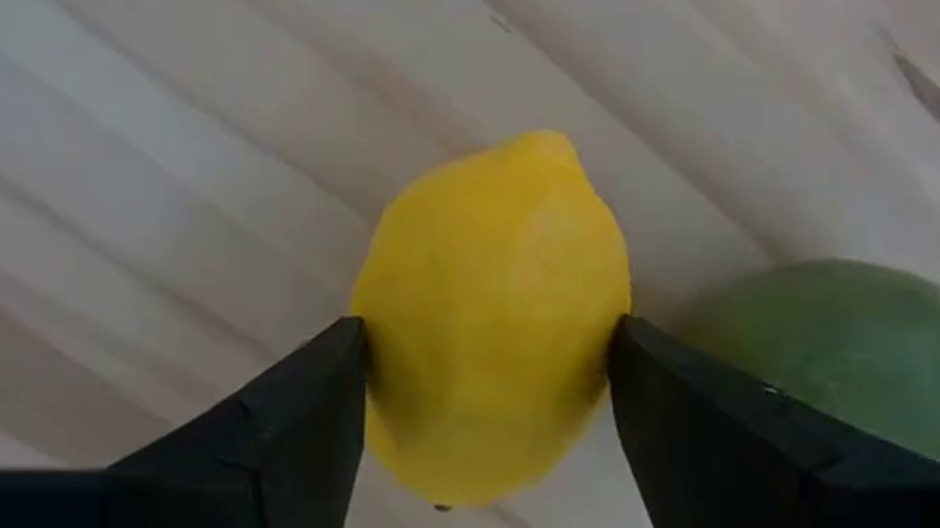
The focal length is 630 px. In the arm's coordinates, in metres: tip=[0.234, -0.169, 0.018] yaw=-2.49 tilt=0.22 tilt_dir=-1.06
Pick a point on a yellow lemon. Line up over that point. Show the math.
Yellow lemon: at (489, 314)
Going straight down, the gripper lands at: (498, 342)
Gap right in the image ≈ -0.003 m
Gap up in the image ≈ 0.009 m
Image right, in the arm's axes = (cos(yaw), sin(yaw)) = (cos(-2.49), sin(-2.49)) = (-0.795, -0.606)
Image up, in the arm's axes = (-sin(yaw), cos(yaw)) = (0.606, -0.795)
Move = gap right · image right + gap up · image up = -0.003 · (-0.795, -0.606) + 0.009 · (0.606, -0.795) = (0.008, -0.005) m
Target = tip + move = (0.234, -0.169) + (0.008, -0.005) = (0.242, -0.174) m
Distance to move = √(0.008² + (-0.005)²) = 0.009 m
Lined up to begin with (within 0.02 m)? 0.009 < 0.02, so yes
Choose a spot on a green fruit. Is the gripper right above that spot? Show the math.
Green fruit: at (849, 351)
Going straight down, the gripper lands at: (498, 342)
Gap right in the image ≈ 0.057 m
Gap up in the image ≈ 0.001 m
Image right, in the arm's axes = (cos(yaw), sin(yaw)) = (cos(-2.49), sin(-2.49)) = (-0.795, -0.606)
Image up, in the arm's axes = (-sin(yaw), cos(yaw)) = (0.606, -0.795)
Move = gap right · image right + gap up · image up = 0.057 · (-0.795, -0.606) + 0.001 · (0.606, -0.795) = (-0.045, -0.035) m
Target = tip + move = (0.234, -0.169) + (-0.045, -0.035) = (0.189, -0.204) m
Distance to move = √((-0.045)² + (-0.035)²) = 0.057 m
Lined up (within 0.02 m)? 0.057 ≥ 0.02, so no
